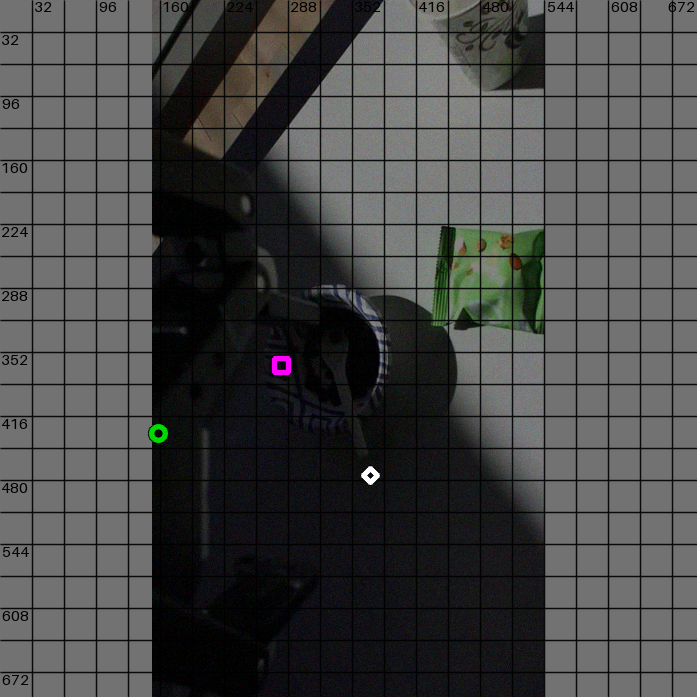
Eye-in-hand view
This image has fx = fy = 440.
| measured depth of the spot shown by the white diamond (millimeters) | 441 |
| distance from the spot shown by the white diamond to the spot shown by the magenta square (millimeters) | 152 |
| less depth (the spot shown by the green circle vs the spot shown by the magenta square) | spot shown by the green circle |
